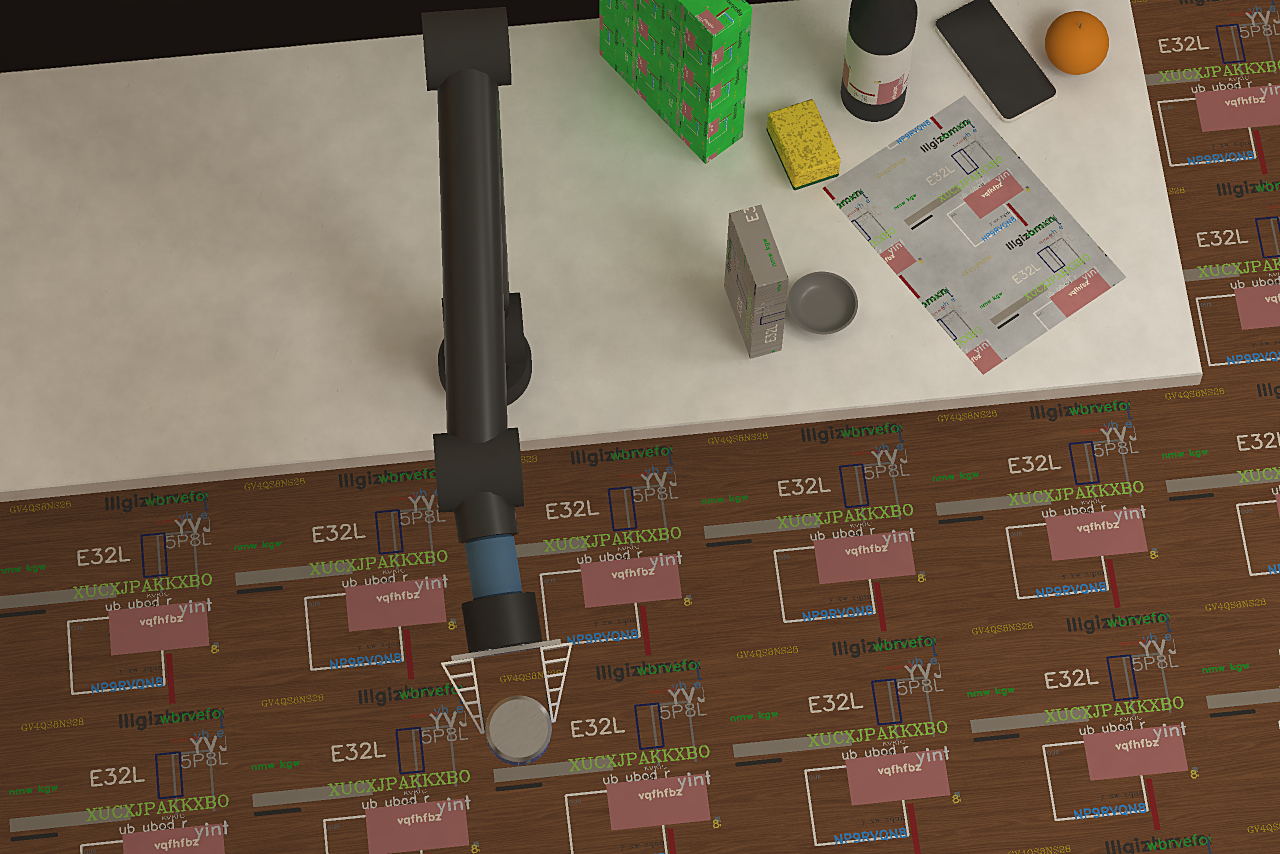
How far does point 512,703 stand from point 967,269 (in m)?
0.90

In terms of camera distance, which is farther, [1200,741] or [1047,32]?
[1200,741]

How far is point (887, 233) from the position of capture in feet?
15.07

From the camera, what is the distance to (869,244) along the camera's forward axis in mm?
4588

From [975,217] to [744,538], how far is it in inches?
26.89

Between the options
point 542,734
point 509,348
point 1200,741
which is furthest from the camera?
point 1200,741

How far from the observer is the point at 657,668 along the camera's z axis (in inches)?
198.14

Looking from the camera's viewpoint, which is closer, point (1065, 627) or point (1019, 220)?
point (1019, 220)

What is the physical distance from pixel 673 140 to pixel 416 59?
318 mm

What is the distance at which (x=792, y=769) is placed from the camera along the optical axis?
497.7 cm

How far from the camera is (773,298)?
14.442 ft

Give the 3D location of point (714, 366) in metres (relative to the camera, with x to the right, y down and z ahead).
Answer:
(0.084, -0.068, 4.519)

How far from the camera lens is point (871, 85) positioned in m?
4.58

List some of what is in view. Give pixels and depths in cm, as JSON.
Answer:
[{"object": "bowl", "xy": [822, 302], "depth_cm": 455.1}, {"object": "sponge", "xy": [803, 144], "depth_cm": 459.9}]

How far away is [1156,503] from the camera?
514.0cm

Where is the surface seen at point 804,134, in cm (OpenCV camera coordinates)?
(18.9, -33.6, 460.4)

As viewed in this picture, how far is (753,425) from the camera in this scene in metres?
4.51

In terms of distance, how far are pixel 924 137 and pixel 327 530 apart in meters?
0.98
